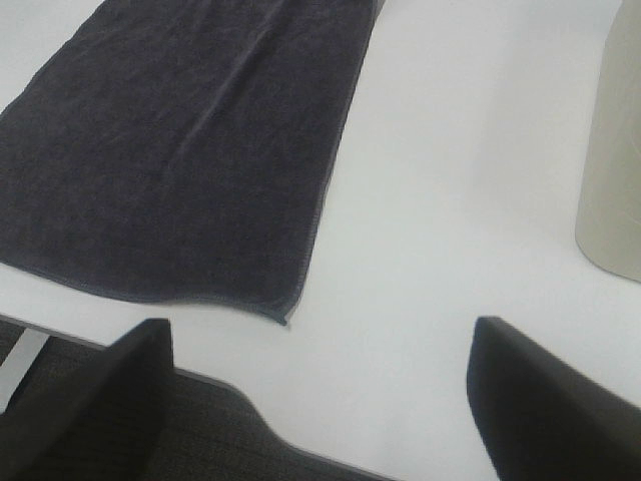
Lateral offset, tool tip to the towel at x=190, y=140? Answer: 11.2 cm left
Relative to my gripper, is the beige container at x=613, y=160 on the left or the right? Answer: right
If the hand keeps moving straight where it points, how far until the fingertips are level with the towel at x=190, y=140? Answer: 35.9 cm
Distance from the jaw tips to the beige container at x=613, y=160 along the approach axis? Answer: 22.7 cm
